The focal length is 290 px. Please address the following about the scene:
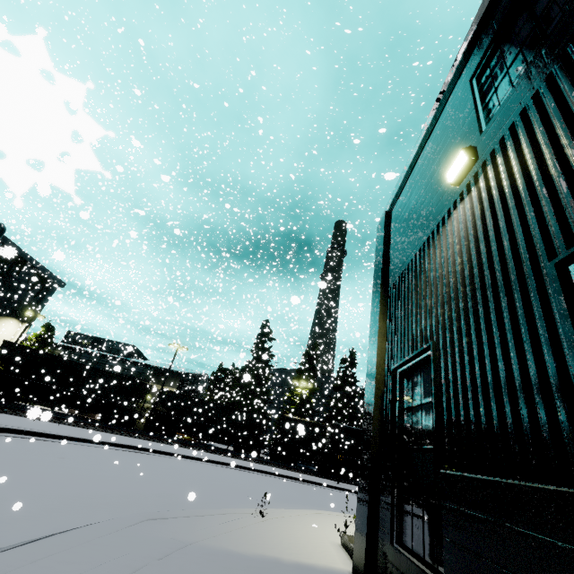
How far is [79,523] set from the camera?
489 centimetres

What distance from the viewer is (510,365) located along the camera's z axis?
8.30ft

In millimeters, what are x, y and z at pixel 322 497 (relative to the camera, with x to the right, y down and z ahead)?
(1961, 11645, 15891)

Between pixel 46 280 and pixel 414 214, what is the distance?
4955cm

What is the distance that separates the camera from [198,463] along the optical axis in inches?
697

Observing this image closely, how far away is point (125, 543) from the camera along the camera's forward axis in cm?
389

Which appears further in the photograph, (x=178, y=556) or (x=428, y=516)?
(x=178, y=556)

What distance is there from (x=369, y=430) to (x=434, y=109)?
20.7ft

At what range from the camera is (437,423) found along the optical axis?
136 inches

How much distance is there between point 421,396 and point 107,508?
6642 mm

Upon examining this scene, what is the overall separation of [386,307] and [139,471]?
10907 mm

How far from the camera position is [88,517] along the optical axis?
527 cm

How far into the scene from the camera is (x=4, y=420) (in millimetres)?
13531

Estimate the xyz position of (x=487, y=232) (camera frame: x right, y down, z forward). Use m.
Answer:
(2.29, -0.62, 3.28)

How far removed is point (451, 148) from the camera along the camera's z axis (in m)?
4.76

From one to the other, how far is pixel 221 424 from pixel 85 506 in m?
27.2

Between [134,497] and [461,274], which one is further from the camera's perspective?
[134,497]

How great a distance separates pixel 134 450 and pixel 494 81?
2005 cm

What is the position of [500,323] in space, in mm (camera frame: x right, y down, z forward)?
(2058, 351, 2773)

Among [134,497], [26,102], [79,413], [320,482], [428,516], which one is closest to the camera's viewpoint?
[26,102]

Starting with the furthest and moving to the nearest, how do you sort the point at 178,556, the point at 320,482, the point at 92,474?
the point at 320,482, the point at 92,474, the point at 178,556

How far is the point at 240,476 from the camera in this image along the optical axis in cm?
1617
